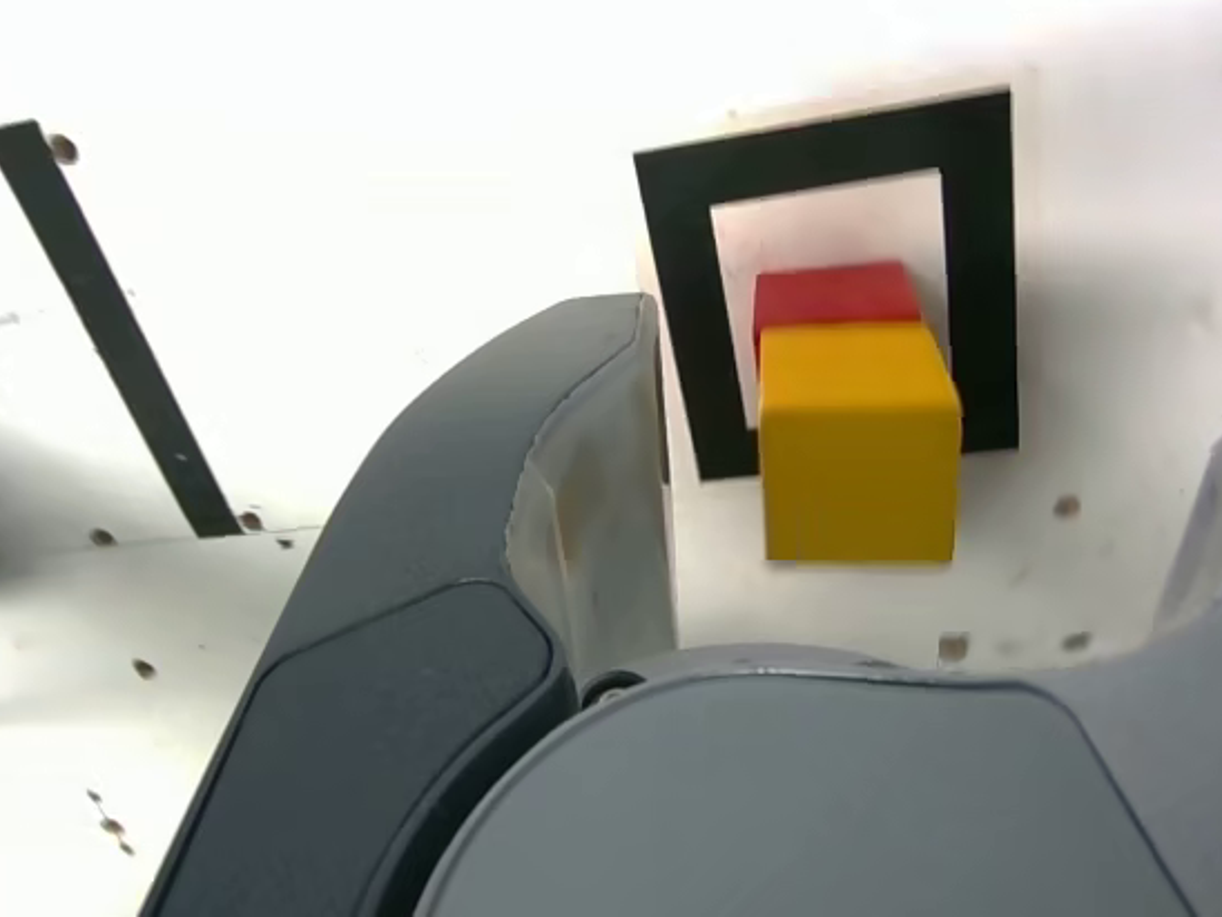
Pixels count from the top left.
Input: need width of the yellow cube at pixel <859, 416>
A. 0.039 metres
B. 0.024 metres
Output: A. 0.039 metres
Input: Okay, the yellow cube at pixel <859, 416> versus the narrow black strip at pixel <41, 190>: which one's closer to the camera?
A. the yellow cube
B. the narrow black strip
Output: A. the yellow cube
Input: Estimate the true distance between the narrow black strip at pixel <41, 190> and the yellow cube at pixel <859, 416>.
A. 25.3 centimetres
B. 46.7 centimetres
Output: A. 25.3 centimetres
